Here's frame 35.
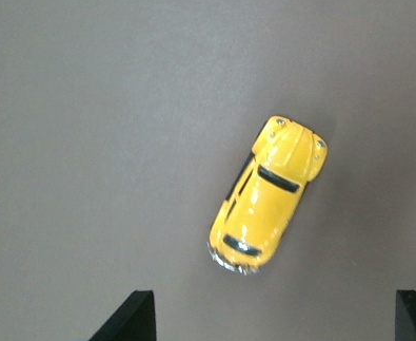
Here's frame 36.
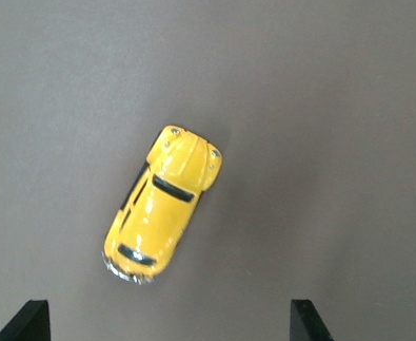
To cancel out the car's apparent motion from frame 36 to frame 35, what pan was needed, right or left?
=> right
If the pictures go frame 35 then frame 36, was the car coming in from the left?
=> no
